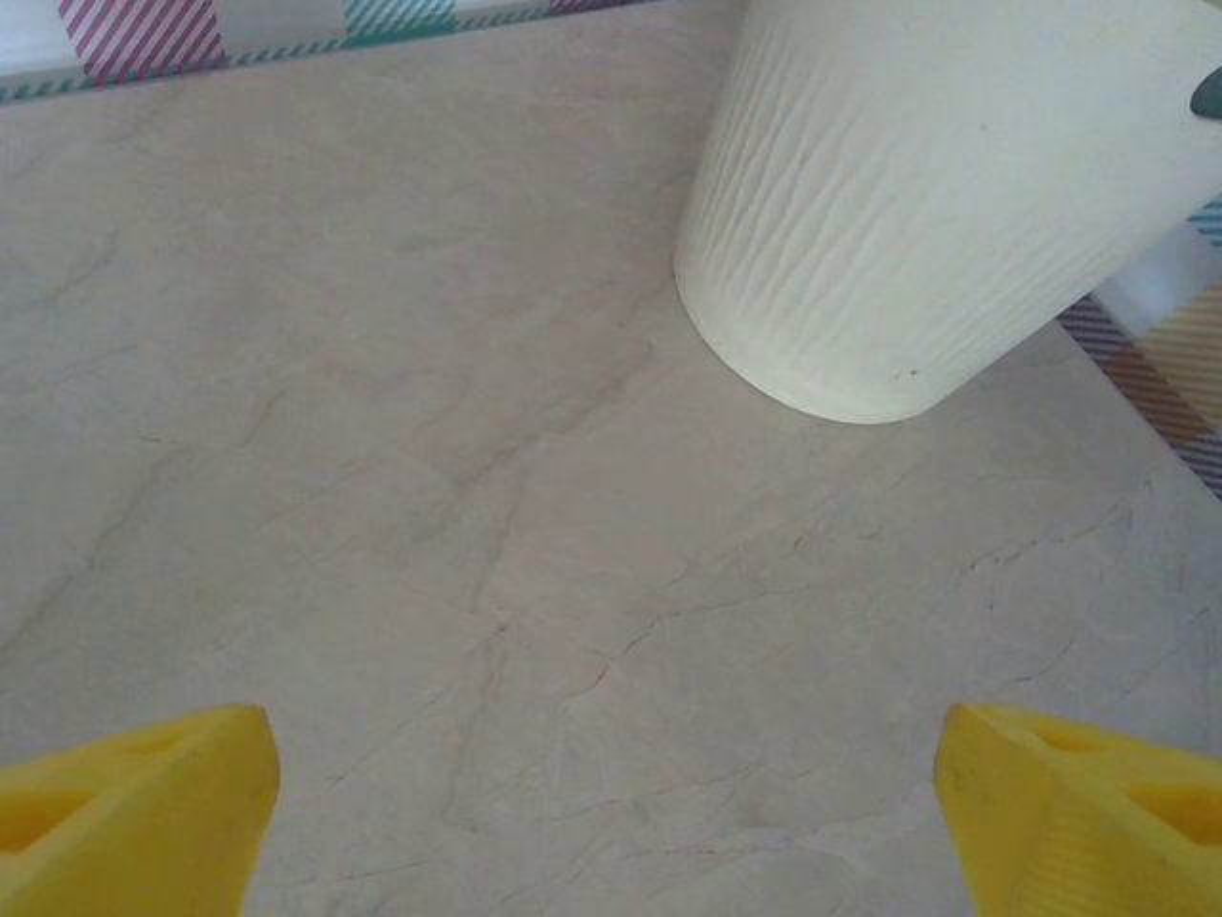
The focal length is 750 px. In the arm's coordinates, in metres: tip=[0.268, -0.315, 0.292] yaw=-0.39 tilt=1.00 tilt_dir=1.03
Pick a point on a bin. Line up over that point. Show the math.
Bin: at (917, 191)
Going straight down, the gripper lands at: (455, 855)
Error right in the image ≈ 0.161 m
Error up in the image ≈ 0.246 m
Image right, in the arm's axes = (cos(yaw), sin(yaw)) = (cos(-0.39), sin(-0.39)) = (0.925, -0.380)
Image up, in the arm's axes = (-sin(yaw), cos(yaw)) = (0.380, 0.925)
Move = error right * image right + error up * image up = 0.161 * (0.925, -0.380) + 0.246 * (0.380, 0.925) = (0.242, 0.166) m
Target = tip + move = (0.268, -0.315) + (0.242, 0.166) = (0.510, -0.149) m
Distance to move = sqrt(0.242^2 + 0.166^2) = 0.293 m
Lined up before moving (within 0.02 m)? 0.293 >= 0.02, so no
